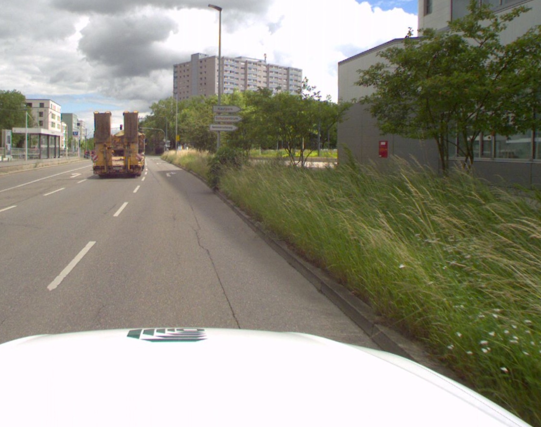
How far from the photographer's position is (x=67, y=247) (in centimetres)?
714

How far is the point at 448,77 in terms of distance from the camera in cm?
869

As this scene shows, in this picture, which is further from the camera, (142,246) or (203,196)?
(203,196)

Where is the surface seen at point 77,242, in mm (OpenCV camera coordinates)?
(-3258, 518, 7608)

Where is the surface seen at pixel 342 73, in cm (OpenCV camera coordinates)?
(367, -745, 2632)

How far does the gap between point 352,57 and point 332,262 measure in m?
21.5

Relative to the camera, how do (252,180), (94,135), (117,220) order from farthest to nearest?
(94,135), (252,180), (117,220)

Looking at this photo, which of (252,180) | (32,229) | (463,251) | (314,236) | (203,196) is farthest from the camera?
(203,196)

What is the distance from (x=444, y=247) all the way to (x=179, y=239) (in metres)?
4.83

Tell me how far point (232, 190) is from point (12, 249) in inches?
254

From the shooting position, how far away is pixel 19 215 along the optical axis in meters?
10.4

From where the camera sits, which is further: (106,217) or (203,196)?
(203,196)

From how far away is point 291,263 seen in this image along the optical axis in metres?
6.49

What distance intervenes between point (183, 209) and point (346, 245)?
25.2 feet

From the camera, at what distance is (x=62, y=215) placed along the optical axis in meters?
10.6

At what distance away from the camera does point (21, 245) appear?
7219 mm

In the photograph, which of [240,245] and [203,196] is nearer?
[240,245]

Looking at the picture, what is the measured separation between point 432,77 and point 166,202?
24.5ft

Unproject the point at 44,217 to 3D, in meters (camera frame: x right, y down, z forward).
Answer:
(-5.22, 0.15, 10.20)

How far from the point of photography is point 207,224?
32.1ft

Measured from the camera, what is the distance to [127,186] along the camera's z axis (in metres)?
18.9

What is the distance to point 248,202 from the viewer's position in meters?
10.2

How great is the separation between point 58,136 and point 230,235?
43541 mm
